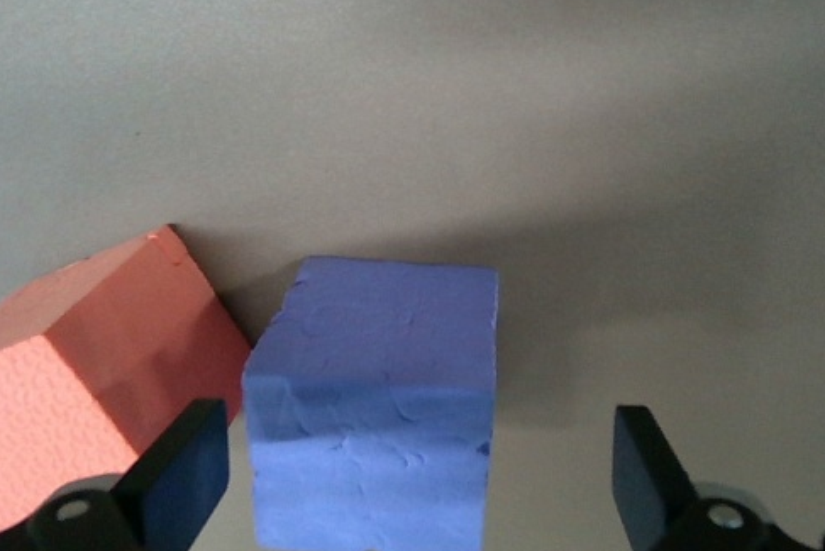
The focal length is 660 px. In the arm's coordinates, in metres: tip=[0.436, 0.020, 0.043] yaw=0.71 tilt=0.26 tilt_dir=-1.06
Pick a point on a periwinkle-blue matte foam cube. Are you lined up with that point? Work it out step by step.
Periwinkle-blue matte foam cube: pixel (368, 378)
Where the gripper would land: (421, 438)
Error right in the picture ≈ -0.011 m
Error up in the picture ≈ 0.020 m
Picture right, in the arm's axes = (cos(yaw), sin(yaw)) = (cos(0.71), sin(0.71)) = (0.758, 0.652)
Picture up, in the arm's axes = (-sin(yaw), cos(yaw)) = (-0.652, 0.758)
Move = error right × picture right + error up × picture up = -0.011 × (0.758, 0.652) + 0.020 × (-0.652, 0.758) = (-0.021, 0.008) m
Target = tip + move = (0.436, 0.020) + (-0.021, 0.008) = (0.415, 0.028) m
Distance to move = √((-0.021)² + 0.008²) = 0.022 m
Lined up (within 0.02 m)? 0.022 ≥ 0.02, so no
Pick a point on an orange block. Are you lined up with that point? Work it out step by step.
Orange block: pixel (48, 395)
Where the gripper would land: (421, 438)
Error right in the picture ≈ -0.087 m
Error up in the picture ≈ 0.018 m
Picture right, in the arm's axes = (cos(yaw), sin(yaw)) = (cos(0.71), sin(0.71)) = (0.758, 0.652)
Picture up, in the arm's axes = (-sin(yaw), cos(yaw)) = (-0.652, 0.758)
Move = error right × picture right + error up × picture up = -0.087 × (0.758, 0.652) + 0.018 × (-0.652, 0.758) = (-0.078, -0.043) m
Target = tip + move = (0.436, 0.020) + (-0.078, -0.043) = (0.358, -0.023) m
Distance to move = √((-0.078)² + (-0.043)²) = 0.089 m
Lined up (within 0.02 m)? 0.089 ≥ 0.02, so no
